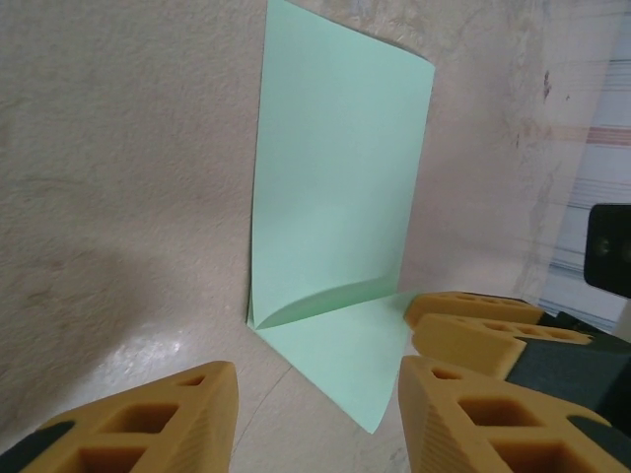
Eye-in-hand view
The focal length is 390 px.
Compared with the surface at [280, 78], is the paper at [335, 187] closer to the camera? no
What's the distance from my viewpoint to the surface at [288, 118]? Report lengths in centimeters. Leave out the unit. 11.9
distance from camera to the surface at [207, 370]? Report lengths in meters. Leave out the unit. 0.084
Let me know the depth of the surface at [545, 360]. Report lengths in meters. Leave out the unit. 0.134
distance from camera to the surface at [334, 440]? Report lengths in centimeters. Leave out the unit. 19.6
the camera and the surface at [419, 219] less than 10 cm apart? no
